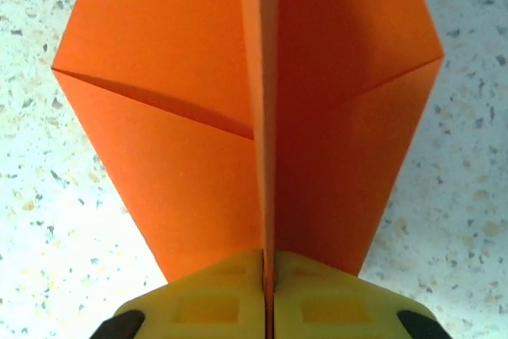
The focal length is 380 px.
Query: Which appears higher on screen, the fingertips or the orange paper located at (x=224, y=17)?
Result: the orange paper located at (x=224, y=17)
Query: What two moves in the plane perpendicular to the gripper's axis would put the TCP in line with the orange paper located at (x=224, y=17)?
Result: 0.4 in left, 2.3 in up
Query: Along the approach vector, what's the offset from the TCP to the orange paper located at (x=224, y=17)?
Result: approximately 0.6 in
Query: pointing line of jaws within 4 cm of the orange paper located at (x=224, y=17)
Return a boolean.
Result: false
